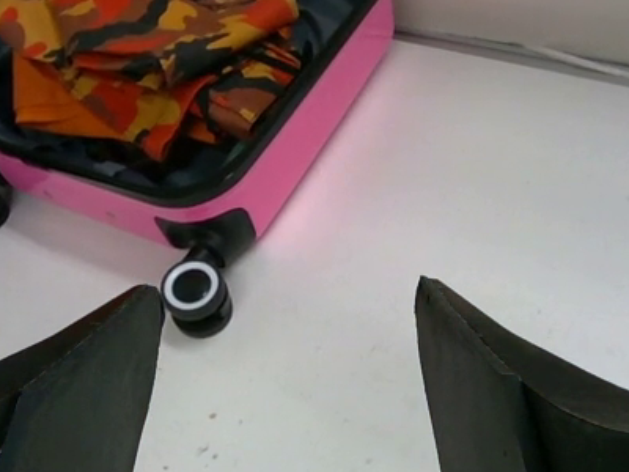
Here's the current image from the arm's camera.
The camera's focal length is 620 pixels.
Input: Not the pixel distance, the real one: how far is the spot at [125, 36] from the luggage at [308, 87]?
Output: 17.5 centimetres.
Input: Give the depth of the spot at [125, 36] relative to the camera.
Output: 56.2 centimetres.
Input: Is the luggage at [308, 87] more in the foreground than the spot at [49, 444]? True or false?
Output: False.
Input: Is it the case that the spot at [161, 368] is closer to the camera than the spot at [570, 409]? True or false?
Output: False.
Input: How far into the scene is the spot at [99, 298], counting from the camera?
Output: 59.7 centimetres.
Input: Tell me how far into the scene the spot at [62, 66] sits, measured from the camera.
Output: 59.7 centimetres.
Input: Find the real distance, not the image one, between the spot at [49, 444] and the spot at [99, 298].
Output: 53.8 centimetres.
